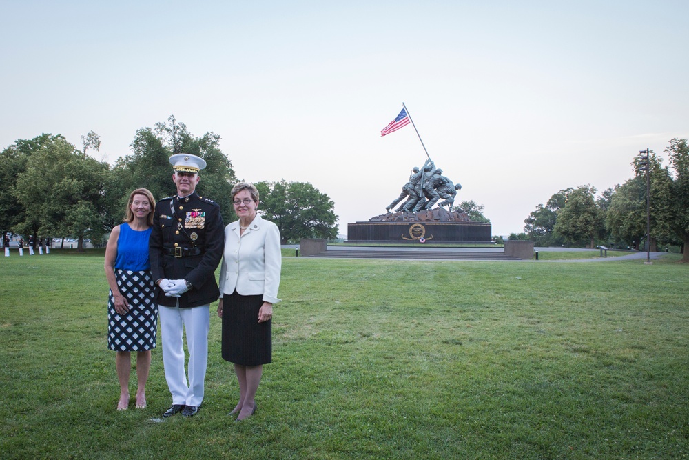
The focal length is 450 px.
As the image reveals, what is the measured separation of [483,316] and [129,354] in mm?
6056

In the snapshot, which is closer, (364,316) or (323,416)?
(323,416)

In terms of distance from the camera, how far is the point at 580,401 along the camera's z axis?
424cm

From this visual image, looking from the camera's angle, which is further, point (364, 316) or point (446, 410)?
point (364, 316)

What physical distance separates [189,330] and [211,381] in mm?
1114

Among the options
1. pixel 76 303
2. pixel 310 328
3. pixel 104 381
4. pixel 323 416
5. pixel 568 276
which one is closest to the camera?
pixel 323 416

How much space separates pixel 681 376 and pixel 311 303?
647 cm

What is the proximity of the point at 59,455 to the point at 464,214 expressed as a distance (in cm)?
3687

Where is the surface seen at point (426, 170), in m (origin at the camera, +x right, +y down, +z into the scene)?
(7.26, -5.22, 39.62)

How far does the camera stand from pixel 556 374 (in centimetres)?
500

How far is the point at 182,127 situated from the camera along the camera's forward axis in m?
39.4

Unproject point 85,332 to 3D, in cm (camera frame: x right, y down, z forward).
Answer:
(-396, 157, 686)

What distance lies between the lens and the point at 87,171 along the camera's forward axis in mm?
38844

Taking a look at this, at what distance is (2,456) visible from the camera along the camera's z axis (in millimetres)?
3230

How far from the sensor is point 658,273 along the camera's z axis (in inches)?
639

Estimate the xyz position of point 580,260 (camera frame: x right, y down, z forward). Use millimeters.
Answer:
(14013, 1800, 26688)

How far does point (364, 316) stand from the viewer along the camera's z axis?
834cm

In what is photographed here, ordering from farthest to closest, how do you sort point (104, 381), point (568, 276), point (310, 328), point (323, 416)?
1. point (568, 276)
2. point (310, 328)
3. point (104, 381)
4. point (323, 416)

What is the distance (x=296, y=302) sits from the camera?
32.1 ft

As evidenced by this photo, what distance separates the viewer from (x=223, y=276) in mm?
4113

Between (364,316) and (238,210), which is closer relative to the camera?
(238,210)

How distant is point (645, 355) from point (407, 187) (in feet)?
113

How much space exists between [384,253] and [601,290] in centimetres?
1486
